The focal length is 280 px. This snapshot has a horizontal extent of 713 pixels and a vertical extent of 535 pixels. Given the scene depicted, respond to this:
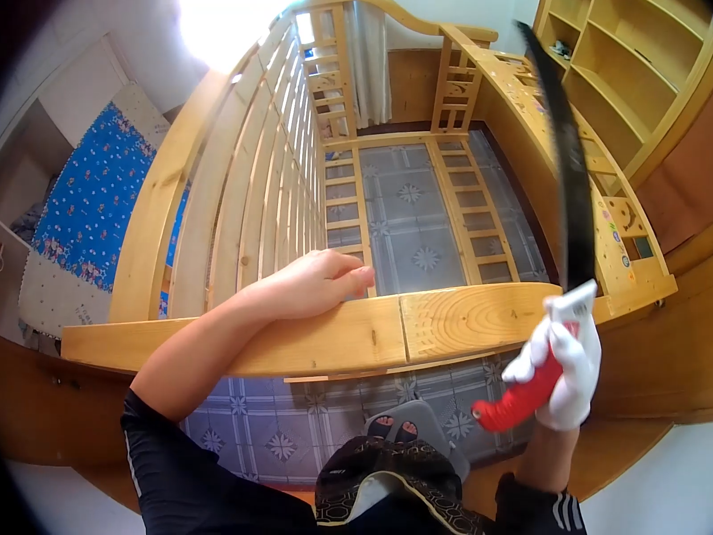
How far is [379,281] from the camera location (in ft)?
6.292

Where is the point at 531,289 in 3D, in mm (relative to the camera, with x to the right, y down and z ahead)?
(205, 25, 276)

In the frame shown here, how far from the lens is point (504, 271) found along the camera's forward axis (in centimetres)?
190.3

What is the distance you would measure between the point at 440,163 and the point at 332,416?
2182 millimetres

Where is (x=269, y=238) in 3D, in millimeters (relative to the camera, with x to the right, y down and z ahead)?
(-293, -96, 891)

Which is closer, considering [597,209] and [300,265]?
[300,265]

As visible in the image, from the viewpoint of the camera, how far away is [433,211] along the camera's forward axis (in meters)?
2.058

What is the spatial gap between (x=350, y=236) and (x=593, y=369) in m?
1.947

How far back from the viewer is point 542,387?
0.635ft

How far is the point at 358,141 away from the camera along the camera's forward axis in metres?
2.327

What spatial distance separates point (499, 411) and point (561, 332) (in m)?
0.106

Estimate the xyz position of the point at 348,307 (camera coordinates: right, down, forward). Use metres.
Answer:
(-0.008, 0.040, 0.271)

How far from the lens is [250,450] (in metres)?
1.488

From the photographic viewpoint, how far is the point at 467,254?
1.834 m

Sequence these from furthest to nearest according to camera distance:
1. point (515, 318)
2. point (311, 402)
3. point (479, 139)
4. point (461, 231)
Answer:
point (479, 139)
point (461, 231)
point (311, 402)
point (515, 318)

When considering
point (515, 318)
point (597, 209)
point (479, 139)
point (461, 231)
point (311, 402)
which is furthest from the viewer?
point (479, 139)

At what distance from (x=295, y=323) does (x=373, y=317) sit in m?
0.078

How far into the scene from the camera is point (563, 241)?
0.617 ft

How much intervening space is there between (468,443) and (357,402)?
779 mm

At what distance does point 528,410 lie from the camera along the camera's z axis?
0.202 metres

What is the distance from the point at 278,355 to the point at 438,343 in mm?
157

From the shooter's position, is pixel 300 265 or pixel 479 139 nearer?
pixel 300 265
